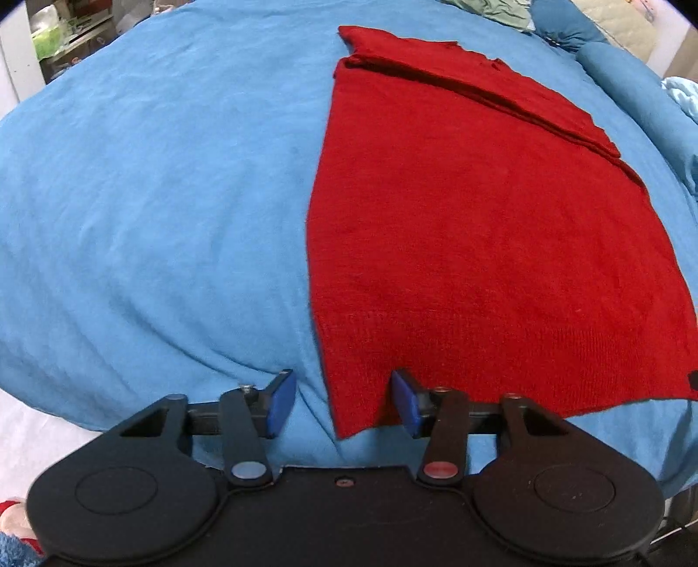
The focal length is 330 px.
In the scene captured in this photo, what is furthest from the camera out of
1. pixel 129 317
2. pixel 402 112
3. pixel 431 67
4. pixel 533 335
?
pixel 431 67

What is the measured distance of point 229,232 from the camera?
0.15 m

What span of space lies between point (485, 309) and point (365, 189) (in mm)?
98

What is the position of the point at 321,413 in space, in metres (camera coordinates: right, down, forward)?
(-0.009, 0.047, 0.130)

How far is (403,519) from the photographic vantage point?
47 mm

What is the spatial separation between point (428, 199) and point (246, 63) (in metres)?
0.24

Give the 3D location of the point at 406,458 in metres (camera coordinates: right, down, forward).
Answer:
(0.027, 0.067, 0.126)

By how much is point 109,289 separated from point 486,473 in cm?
16.8

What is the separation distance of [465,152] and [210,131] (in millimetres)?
193

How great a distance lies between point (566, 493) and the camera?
4.4cm

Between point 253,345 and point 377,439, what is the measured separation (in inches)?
2.63

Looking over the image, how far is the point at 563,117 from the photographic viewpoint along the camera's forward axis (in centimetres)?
33.4

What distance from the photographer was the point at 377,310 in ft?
0.48

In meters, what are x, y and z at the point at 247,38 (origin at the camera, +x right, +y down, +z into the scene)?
(-0.118, -0.325, 0.287)

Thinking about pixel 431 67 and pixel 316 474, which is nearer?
pixel 316 474

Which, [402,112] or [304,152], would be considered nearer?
[304,152]

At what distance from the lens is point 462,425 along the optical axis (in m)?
0.08

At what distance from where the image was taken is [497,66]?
15.64 inches

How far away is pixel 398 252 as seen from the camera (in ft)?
0.55

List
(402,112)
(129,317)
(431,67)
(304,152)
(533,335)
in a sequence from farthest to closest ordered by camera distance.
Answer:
(431,67)
(402,112)
(304,152)
(533,335)
(129,317)

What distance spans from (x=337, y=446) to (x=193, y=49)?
0.42 metres

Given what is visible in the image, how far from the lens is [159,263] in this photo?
0.14 metres

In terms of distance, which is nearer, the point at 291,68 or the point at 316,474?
the point at 316,474
